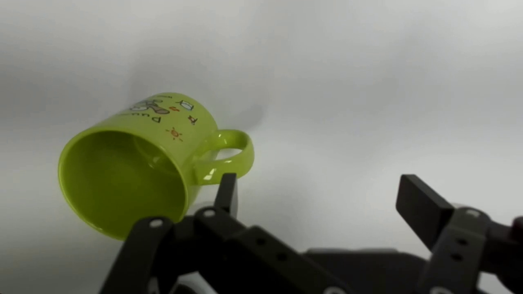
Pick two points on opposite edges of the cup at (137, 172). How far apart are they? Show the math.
Actual size ≈ 11.9 cm
Endpoints: (71, 207), (219, 129)
Size in pixels = sqrt((219 - 71)^2 + (207 - 129)^2) = 167 px
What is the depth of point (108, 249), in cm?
34.1
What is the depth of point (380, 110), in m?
0.26
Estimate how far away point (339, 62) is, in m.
0.24
